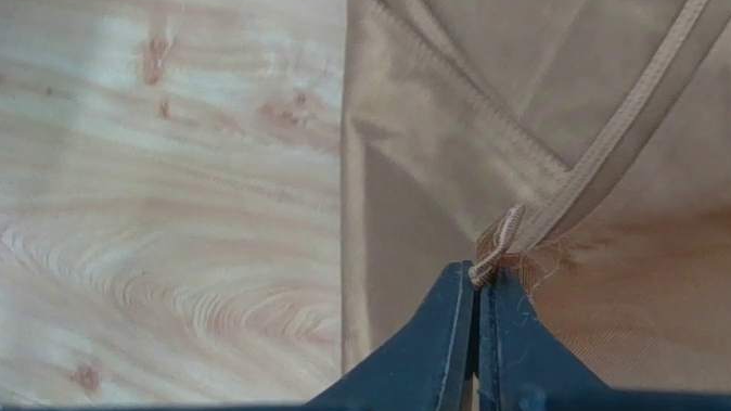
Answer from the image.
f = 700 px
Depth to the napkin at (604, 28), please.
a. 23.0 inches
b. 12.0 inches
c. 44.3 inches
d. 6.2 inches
b. 12.0 inches
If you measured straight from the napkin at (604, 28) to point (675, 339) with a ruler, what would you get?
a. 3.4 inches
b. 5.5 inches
b. 5.5 inches
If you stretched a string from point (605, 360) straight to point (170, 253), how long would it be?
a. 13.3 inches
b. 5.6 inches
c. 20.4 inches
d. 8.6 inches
d. 8.6 inches
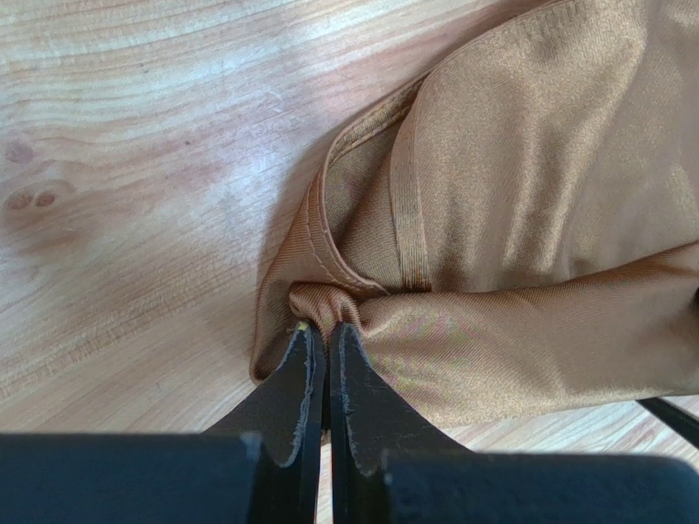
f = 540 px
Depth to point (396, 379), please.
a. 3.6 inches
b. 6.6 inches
b. 6.6 inches
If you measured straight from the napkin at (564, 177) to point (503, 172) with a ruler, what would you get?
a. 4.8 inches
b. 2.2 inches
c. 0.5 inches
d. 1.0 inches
d. 1.0 inches
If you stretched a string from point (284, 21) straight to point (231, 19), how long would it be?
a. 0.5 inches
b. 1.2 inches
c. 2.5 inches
a. 0.5 inches
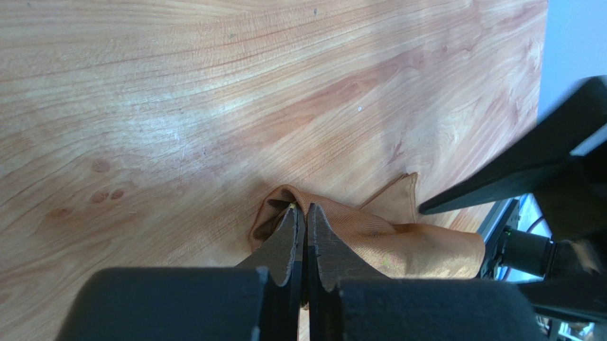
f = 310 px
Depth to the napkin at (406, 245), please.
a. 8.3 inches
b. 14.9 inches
a. 8.3 inches
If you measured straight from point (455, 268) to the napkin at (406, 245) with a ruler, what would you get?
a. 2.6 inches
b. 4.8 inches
a. 2.6 inches
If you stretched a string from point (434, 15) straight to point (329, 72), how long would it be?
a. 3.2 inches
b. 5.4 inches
b. 5.4 inches
